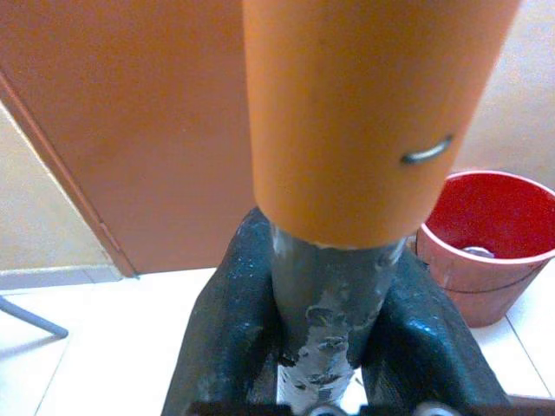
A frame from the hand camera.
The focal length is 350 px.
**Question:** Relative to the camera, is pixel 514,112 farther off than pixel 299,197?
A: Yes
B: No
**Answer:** A

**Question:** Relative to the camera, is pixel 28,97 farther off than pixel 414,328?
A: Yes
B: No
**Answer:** A

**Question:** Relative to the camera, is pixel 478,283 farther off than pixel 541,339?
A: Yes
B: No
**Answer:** B

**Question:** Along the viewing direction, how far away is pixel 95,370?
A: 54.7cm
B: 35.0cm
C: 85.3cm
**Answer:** C

